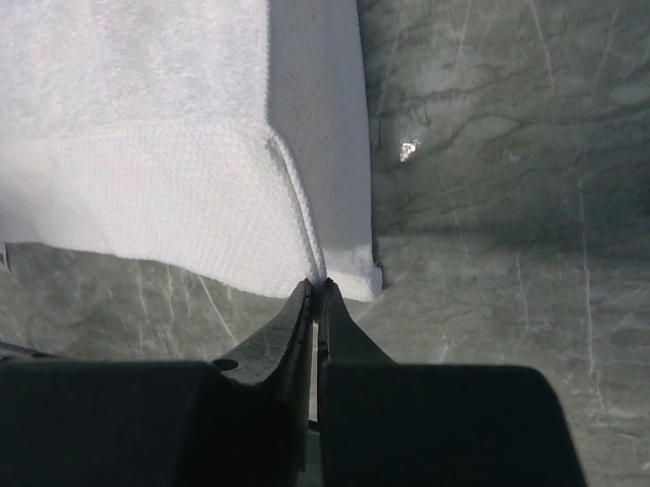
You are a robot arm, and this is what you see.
**Question:** Which would the camera see as farther away: the towel at (152, 121) or the spot at (347, 306)? Use a full sentence.
**Answer:** Between the towel at (152, 121) and the spot at (347, 306), the more distant from the lens is the spot at (347, 306).

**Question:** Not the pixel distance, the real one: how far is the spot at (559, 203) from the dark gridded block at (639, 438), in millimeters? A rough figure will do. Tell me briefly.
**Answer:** There isn't a dark gridded block in this view.

